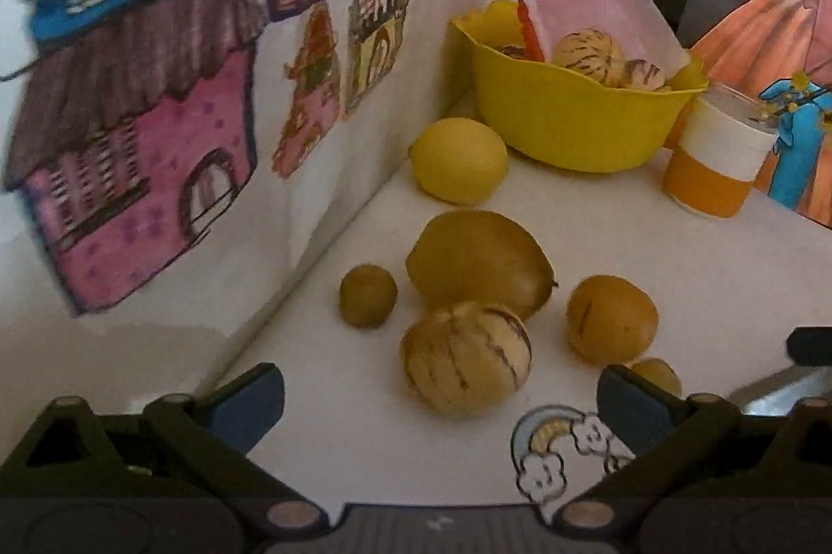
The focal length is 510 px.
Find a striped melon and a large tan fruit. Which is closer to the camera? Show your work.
Striped melon: at (592, 53), depth ≈ 30.6 cm
Large tan fruit: at (468, 352), depth ≈ 17.5 cm
Compare the depths: 17.5 < 30.6
Closer to the camera: large tan fruit
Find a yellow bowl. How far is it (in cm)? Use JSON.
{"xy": [547, 111], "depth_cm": 34.2}
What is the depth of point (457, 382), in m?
0.174
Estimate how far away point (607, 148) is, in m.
0.359
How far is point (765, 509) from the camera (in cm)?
5.3
